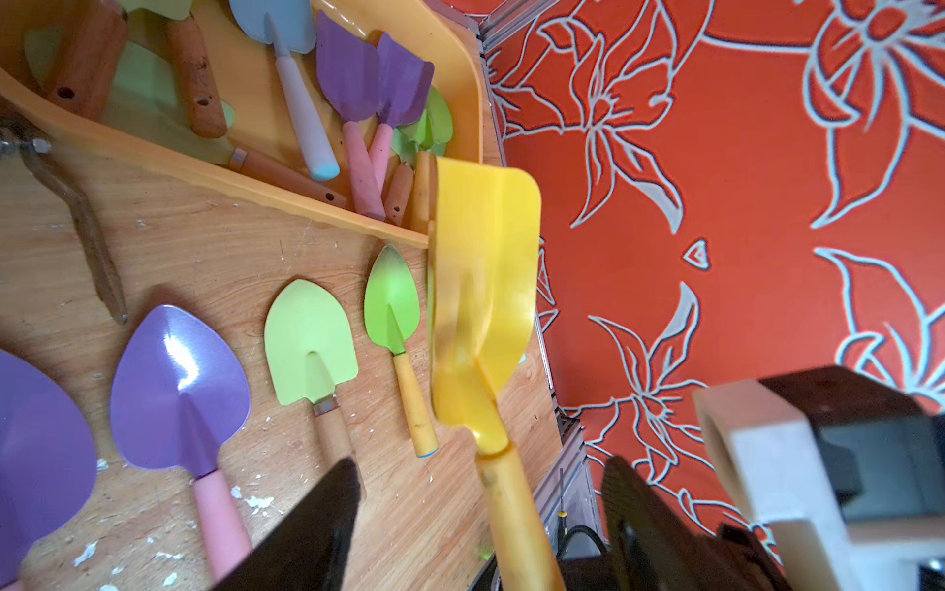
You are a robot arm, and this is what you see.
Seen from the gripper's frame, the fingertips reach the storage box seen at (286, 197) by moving 13 cm left, 3 cm up and 17 cm forward.
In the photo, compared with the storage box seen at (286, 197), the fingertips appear lower.
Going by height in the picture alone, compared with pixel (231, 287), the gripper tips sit lower.
